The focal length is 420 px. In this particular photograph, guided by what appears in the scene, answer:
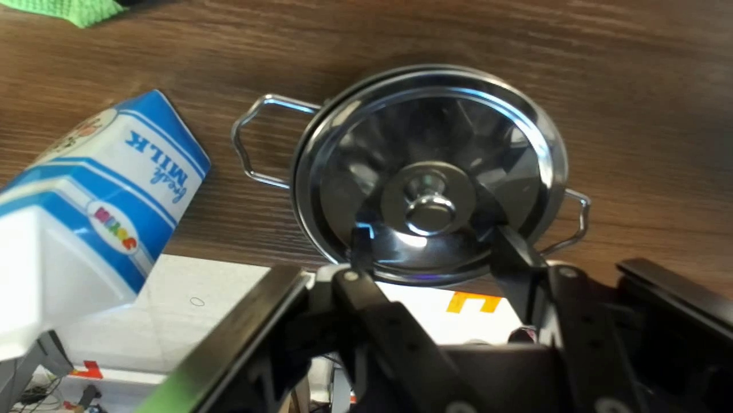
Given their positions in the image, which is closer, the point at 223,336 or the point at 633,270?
the point at 223,336

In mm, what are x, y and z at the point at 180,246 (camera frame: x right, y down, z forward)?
(-102, 21, 231)

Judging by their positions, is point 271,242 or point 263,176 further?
point 271,242

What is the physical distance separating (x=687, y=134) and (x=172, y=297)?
4.067 feet

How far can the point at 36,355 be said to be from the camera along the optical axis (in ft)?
4.282

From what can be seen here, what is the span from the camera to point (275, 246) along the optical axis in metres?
0.234

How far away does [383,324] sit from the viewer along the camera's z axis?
94 millimetres

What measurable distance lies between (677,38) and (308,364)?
178 mm

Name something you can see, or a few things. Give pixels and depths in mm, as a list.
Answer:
- round knob [430, 214]: 173 mm
- blue-and-white milk carton [138, 167]: 144 mm

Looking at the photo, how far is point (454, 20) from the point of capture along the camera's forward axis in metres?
0.159

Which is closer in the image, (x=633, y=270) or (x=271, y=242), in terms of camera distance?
(x=633, y=270)

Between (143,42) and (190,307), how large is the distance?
3.821ft

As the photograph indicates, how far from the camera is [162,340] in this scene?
1315 mm

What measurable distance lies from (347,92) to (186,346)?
1.392 m

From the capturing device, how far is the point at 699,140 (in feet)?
0.610

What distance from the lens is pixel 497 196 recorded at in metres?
0.176

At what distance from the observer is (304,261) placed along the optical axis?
24.0 centimetres

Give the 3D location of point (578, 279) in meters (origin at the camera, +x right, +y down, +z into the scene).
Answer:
(0.063, 0.021, 0.125)
